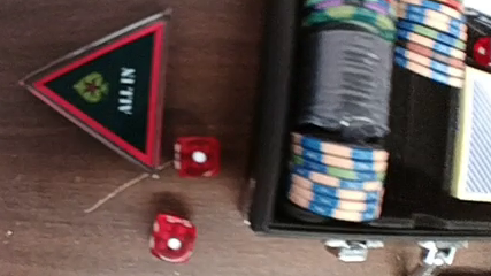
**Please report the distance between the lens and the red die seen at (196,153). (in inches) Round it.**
6

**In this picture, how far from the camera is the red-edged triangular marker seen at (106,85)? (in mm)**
156

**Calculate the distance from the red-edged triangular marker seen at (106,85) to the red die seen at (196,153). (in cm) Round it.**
5

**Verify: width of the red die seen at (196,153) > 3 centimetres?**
no

